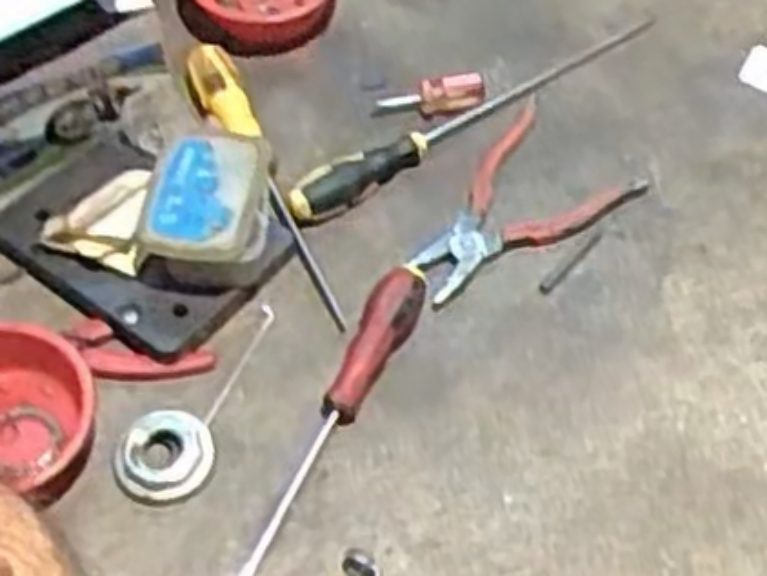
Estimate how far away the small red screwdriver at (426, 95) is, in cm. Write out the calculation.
Opposite edges: (374, 108), (486, 89)
Real size across the view ~ 8.5 cm
Size in the image = sqrt((486 - 374)**2 + (108 - 89)**2) = 114 px
Focal length ~ 1270 px
Depth = focal length * real size / size in the image = 1270 * 8.5 / 114 = 94.7 cm
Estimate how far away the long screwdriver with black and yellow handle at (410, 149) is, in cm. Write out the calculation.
Opposite edges: (289, 205), (652, 23)
Real size across the view ~ 30.3 cm
Size in the image = sqrt((652 - 289)**2 + (205 - 23)**2) = 406 px
Depth = focal length * real size / size in the image = 1270 * 30.3 / 406 = 94.8 cm
